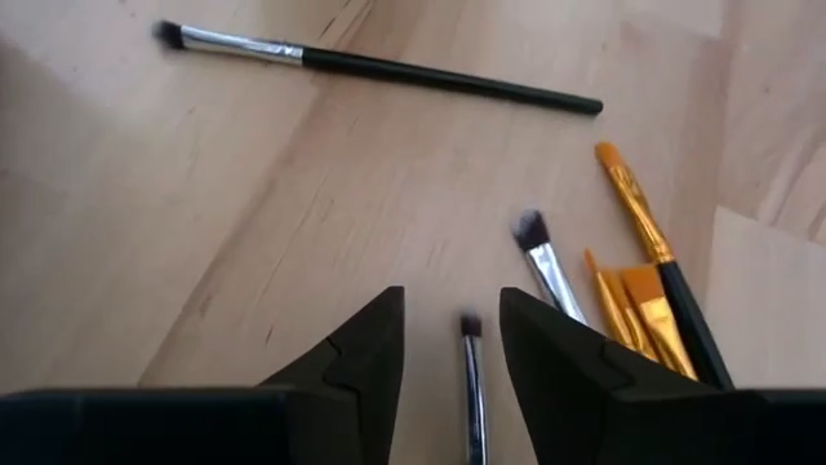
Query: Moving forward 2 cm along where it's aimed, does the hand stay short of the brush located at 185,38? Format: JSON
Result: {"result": true}
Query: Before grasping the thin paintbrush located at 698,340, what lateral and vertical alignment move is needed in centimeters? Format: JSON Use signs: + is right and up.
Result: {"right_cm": 7.0, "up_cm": -1.3}
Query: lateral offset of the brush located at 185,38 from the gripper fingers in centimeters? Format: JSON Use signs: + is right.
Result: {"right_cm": -9.0}
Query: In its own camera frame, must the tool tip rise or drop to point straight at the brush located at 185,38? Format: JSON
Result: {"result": "up"}
